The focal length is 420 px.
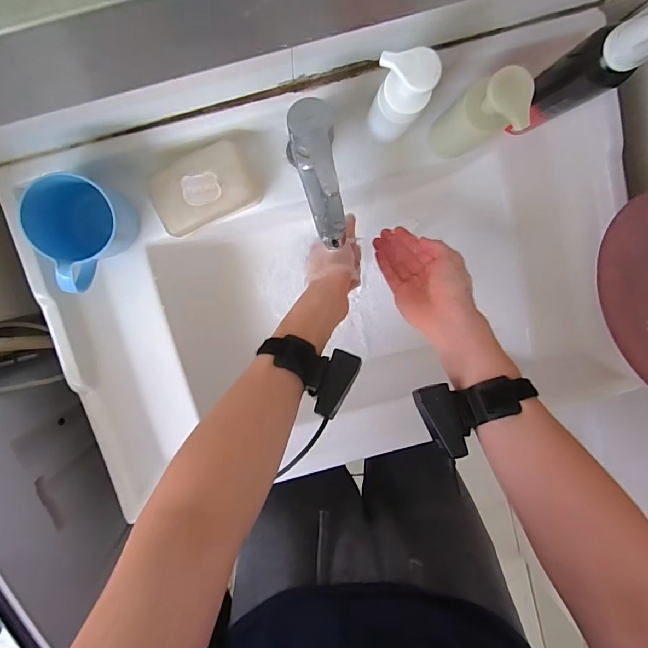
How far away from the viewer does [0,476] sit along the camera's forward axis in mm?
452

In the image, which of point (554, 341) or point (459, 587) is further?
point (554, 341)

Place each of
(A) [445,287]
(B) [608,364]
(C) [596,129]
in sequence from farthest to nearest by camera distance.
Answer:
(B) [608,364]
(C) [596,129]
(A) [445,287]

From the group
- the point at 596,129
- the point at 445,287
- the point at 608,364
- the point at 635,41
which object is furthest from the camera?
the point at 608,364

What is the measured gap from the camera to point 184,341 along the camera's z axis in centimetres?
57.2

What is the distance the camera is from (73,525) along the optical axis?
1.717 feet

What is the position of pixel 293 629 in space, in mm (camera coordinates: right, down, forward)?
(-30, 300, 414)

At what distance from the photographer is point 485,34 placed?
459 mm

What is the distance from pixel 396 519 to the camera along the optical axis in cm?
58.4

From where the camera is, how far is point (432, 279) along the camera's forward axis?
0.459 meters

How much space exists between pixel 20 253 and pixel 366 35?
449mm

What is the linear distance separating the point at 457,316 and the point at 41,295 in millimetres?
470

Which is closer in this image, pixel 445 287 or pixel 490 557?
pixel 445 287

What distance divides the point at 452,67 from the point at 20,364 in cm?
79.4

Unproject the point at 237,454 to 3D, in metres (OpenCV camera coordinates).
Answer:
(-0.071, 0.107, 0.343)

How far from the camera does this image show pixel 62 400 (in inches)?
23.50

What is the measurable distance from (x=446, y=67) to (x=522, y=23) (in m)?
0.093

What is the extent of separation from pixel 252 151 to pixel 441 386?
1.104 feet

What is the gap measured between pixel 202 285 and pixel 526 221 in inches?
17.53

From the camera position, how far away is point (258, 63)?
432 millimetres

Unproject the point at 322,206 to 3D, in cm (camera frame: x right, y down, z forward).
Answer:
(-0.2, -12.5, 44.2)

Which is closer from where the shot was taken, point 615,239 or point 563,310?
point 615,239

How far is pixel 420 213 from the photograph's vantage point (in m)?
0.636
